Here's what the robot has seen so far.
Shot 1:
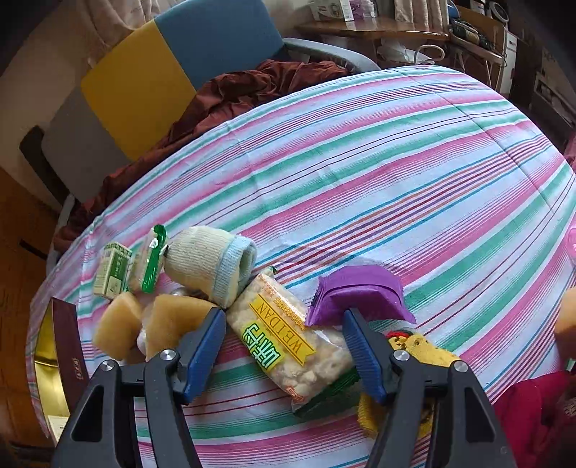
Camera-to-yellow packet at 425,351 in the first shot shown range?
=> 8.5 centimeters
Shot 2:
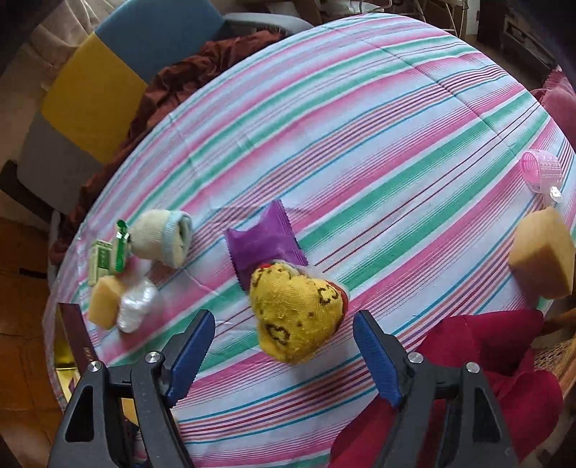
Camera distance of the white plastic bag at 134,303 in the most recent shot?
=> 19.3 centimeters
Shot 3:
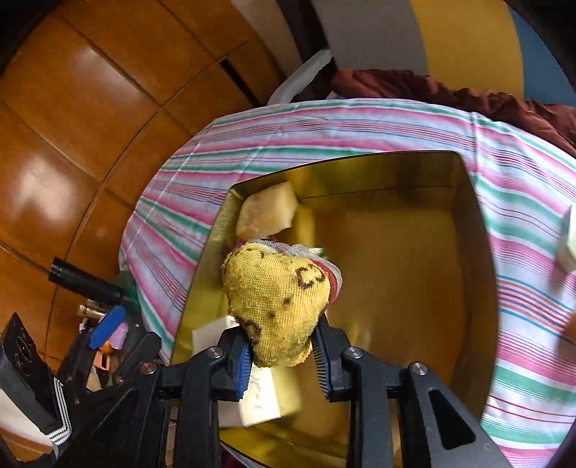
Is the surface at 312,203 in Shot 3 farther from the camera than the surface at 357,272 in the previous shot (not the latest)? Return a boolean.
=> true
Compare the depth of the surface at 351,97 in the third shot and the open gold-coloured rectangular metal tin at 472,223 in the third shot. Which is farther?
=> the surface at 351,97 in the third shot
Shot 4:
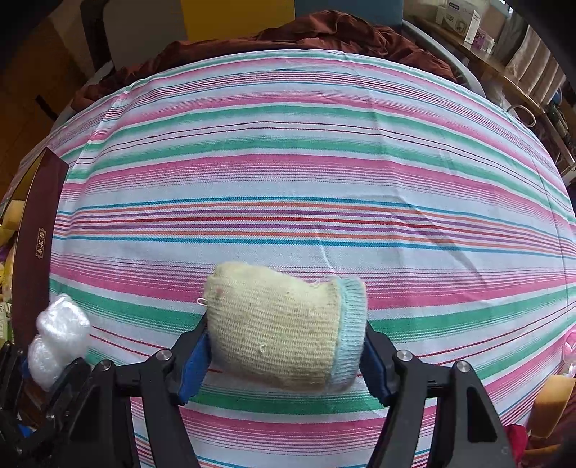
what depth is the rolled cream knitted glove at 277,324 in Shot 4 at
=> 8.4 centimeters
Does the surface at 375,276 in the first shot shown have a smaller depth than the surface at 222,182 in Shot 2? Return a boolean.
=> true
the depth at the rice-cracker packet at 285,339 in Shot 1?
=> 11.8 centimeters
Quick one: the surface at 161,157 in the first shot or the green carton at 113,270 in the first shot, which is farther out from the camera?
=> the surface at 161,157 in the first shot
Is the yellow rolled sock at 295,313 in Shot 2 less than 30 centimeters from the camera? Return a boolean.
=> true
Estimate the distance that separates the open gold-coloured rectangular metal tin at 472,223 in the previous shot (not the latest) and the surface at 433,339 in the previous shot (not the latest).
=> 9.8 centimeters
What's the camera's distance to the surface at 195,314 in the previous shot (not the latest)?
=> 22.9 centimeters
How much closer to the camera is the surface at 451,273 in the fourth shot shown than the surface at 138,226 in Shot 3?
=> 43.5 centimeters
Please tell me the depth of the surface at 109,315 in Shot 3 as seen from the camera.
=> 17.0 centimeters
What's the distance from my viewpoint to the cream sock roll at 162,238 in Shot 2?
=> 19.0 centimeters
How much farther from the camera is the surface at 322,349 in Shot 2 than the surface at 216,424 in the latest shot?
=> 5.7 centimeters
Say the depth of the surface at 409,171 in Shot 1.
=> 18.4 centimeters
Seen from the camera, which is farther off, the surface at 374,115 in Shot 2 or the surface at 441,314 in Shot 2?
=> the surface at 374,115 in Shot 2
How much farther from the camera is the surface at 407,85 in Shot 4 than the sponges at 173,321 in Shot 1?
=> 5.5 centimeters
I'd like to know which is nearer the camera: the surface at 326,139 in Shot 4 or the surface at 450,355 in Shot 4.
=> the surface at 450,355 in Shot 4
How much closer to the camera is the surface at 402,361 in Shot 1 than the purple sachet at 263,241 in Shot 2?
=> 9.4 centimeters
